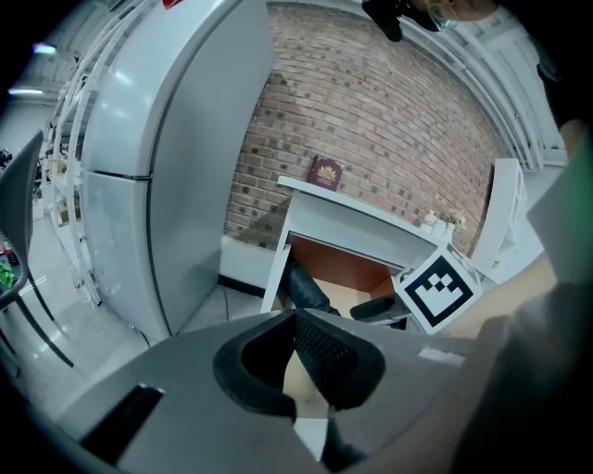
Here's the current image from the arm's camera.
Q: The surface at (379,290) and the surface at (271,201): which of them is farther from the lens? Answer in a sentence.
A: Ranking the surface at (379,290) and the surface at (271,201) by depth, the farther comes out as the surface at (271,201).
Q: camera-to-surface at (207,271) minus camera-to-surface at (360,243), in mm? A rough figure will do. Answer in a sentence.
A: The front-to-back separation from the surface at (360,243) back to the surface at (207,271) is 421 mm.
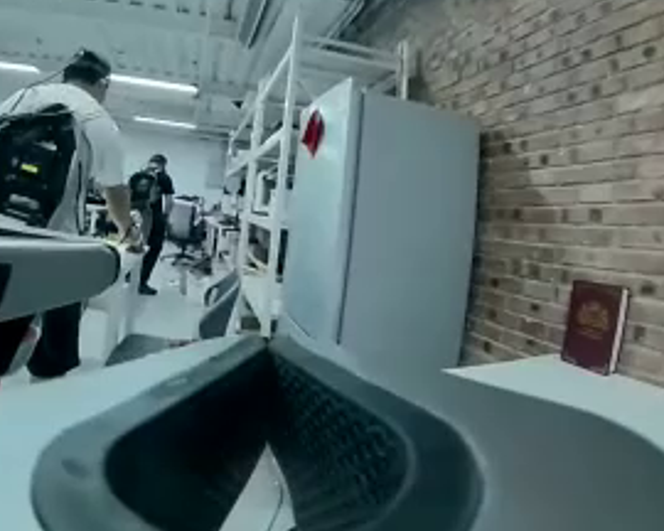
Q: The surface at (284,185) and the surface at (515,92): which of them is farther from the lens? Answer in a sentence.
A: Ranking the surface at (284,185) and the surface at (515,92) by depth, the farther comes out as the surface at (284,185).
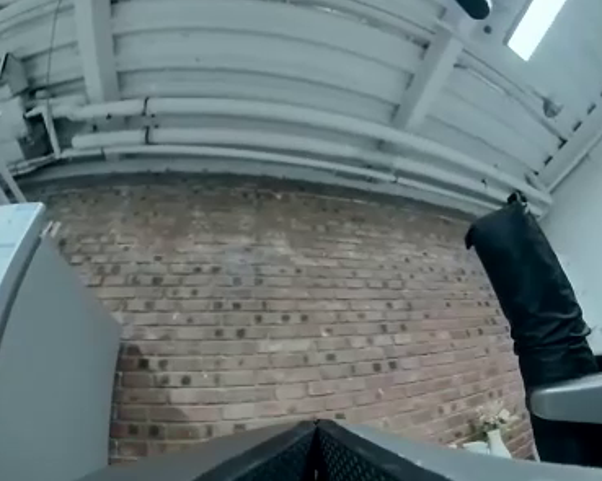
Q: The surface at (266,131) and the surface at (123,310): which of them is farther from the lens? Answer in a sentence.
A: Ranking the surface at (266,131) and the surface at (123,310) by depth, the farther comes out as the surface at (266,131).
